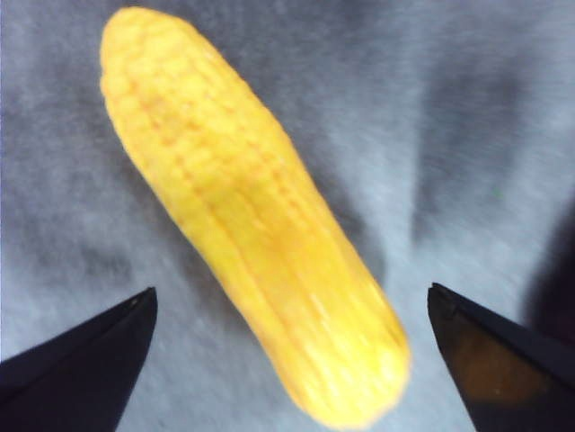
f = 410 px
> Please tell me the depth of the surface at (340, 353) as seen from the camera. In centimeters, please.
8.8 cm.
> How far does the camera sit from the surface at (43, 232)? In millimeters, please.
142 mm.
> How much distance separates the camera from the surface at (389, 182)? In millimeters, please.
150 mm.
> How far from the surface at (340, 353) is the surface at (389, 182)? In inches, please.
3.1 in.
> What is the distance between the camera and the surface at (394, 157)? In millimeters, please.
148 mm.
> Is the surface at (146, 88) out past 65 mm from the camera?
Yes.
